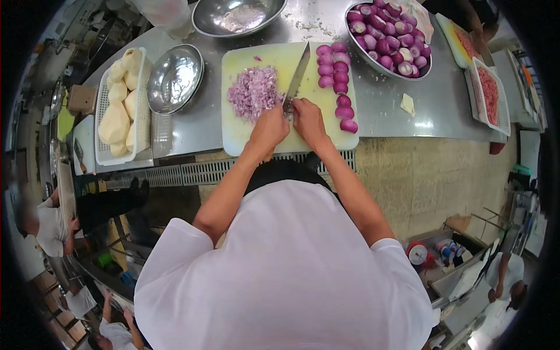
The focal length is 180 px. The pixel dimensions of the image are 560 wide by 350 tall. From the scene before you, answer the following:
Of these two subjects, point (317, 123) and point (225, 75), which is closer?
point (317, 123)

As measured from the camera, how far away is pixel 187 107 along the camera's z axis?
21.37 inches

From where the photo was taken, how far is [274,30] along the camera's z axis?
0.464 m

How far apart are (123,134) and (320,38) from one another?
0.766 metres

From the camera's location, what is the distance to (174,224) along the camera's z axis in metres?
0.267

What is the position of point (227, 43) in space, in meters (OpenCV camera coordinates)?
(-0.179, -0.454, 0.478)

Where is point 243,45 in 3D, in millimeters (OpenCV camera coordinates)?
(-121, -437, 479)

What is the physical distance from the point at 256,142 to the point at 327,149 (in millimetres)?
162

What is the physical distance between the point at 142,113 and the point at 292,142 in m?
0.537

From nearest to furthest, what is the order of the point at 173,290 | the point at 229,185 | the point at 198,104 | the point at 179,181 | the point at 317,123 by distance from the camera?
the point at 173,290 → the point at 229,185 → the point at 317,123 → the point at 198,104 → the point at 179,181

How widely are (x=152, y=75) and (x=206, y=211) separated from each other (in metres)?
0.541

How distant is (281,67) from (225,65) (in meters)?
0.174

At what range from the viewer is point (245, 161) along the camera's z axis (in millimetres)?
357

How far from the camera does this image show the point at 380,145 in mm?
1378

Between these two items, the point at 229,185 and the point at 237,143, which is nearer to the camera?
the point at 229,185

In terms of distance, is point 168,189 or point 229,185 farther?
point 168,189

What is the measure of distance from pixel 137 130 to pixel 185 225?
16.64 inches

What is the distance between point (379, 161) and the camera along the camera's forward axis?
1.397m

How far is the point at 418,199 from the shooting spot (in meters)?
1.447

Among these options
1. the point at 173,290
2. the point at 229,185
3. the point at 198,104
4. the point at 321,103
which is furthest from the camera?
the point at 198,104

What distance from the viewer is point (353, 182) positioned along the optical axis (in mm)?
375

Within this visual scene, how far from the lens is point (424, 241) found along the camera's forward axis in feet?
4.460

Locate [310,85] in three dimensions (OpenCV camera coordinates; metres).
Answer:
(0.087, -0.253, 0.459)
